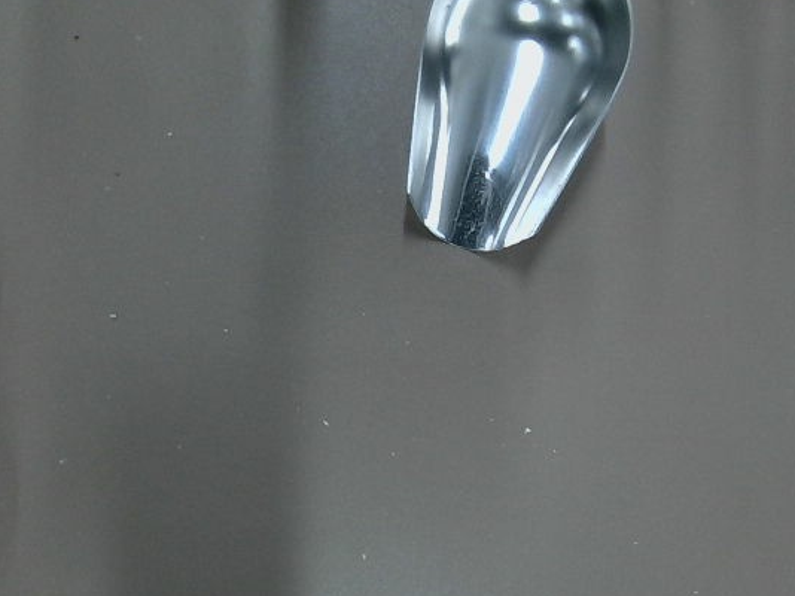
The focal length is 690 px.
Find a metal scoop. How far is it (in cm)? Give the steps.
Position in the image: (521, 70)
Edges: (415, 108), (597, 128)
Size in the image = √((597 − 415)² + (128 − 108)²) = 183 px
True size ≈ 9.0 cm
Distance = focal length × true size / size in the image = 690 × 9.0 / 183 = 33.9 cm
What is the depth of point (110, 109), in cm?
34.9
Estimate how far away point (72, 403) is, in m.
0.342
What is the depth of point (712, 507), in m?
0.362
